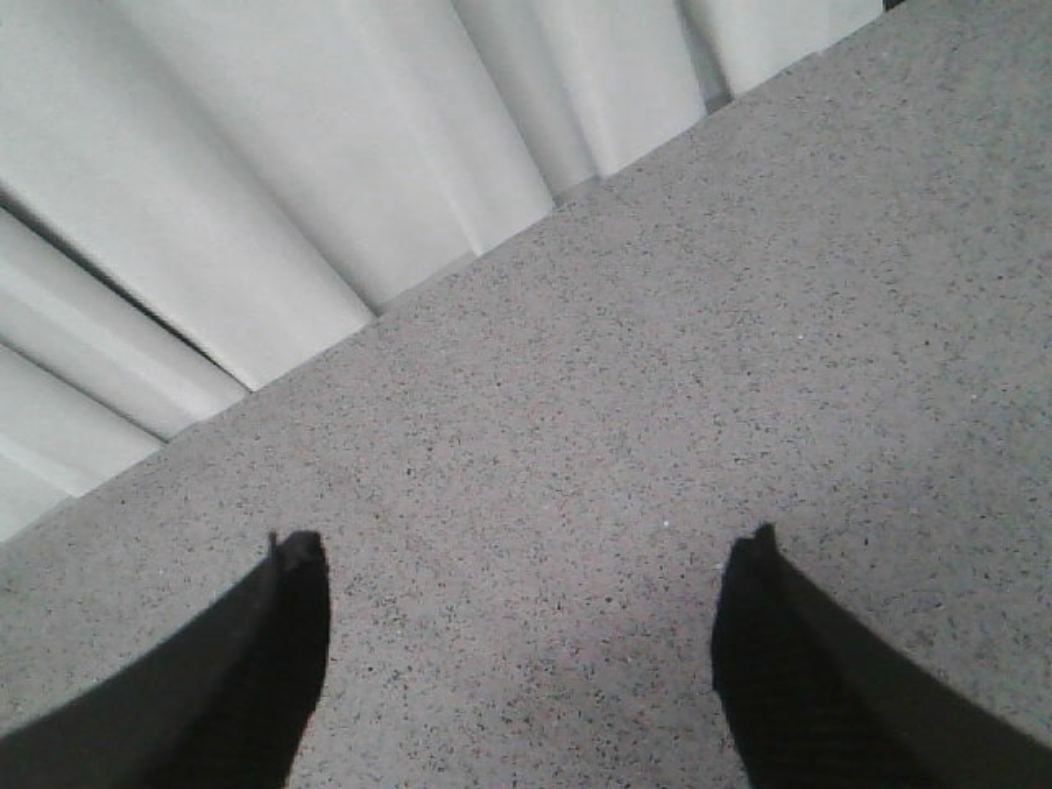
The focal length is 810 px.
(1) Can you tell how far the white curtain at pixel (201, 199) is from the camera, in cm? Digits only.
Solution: 46.2
